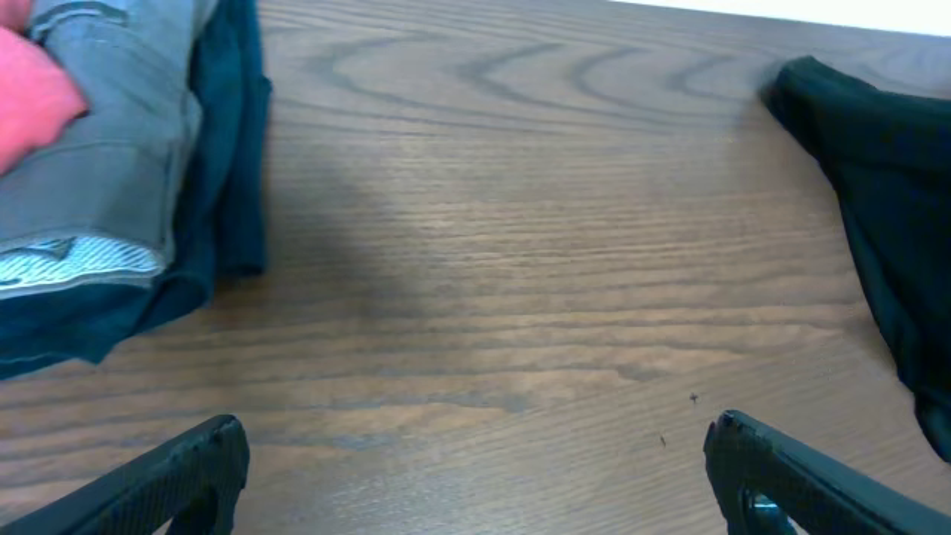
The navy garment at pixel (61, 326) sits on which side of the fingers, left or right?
Left
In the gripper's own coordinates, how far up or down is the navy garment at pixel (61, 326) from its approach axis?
Down: 1.0 inches
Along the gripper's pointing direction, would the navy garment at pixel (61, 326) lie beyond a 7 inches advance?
No
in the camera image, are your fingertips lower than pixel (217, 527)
No
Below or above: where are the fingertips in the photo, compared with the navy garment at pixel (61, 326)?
Below
